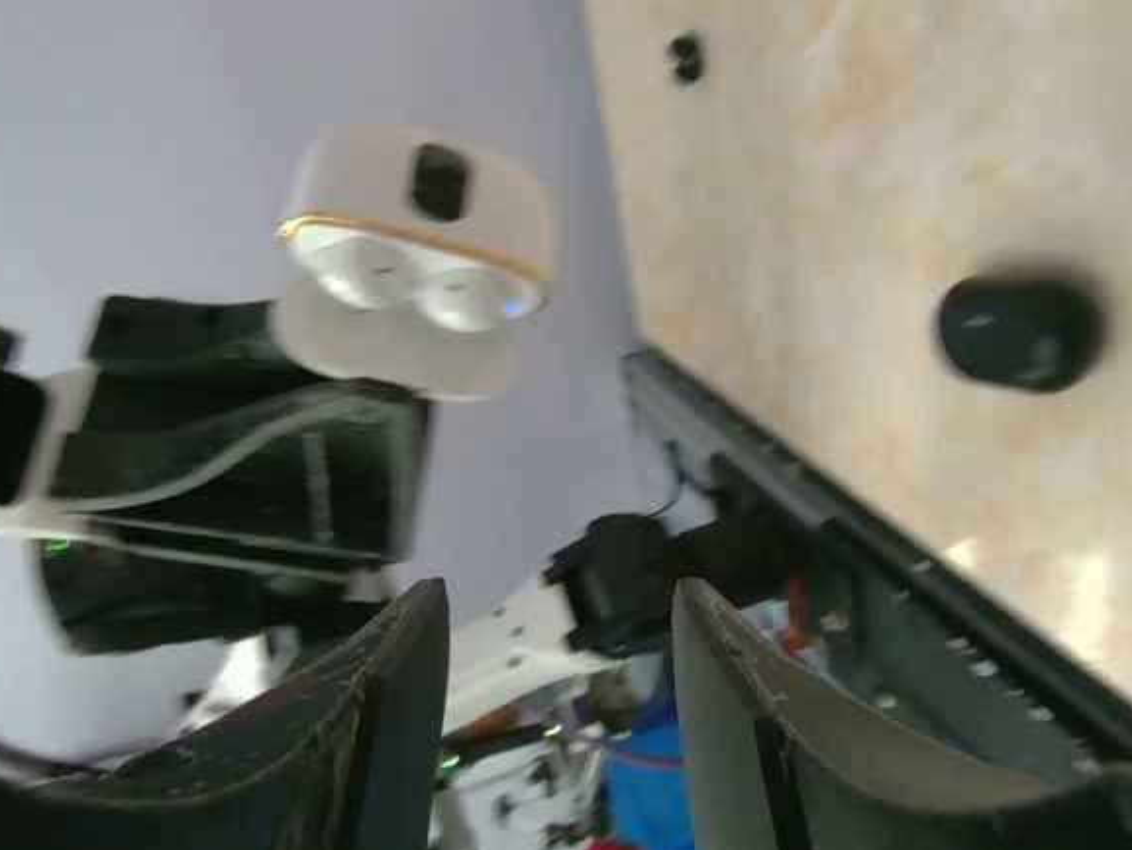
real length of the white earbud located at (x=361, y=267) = 2.2 cm.
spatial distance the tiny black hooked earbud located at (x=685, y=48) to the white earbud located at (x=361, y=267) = 38.9 cm.
